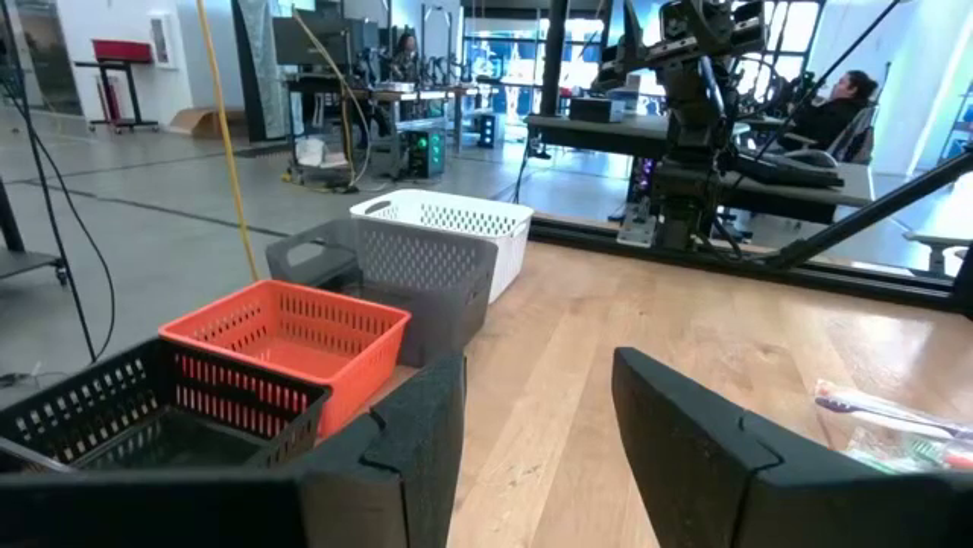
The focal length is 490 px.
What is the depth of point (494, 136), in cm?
505.6
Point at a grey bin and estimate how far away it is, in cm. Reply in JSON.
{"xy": [411, 268], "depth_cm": 55.7}
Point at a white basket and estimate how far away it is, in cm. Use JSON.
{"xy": [494, 221], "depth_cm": 66.1}
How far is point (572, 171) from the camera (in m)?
5.044
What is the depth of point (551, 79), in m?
1.279
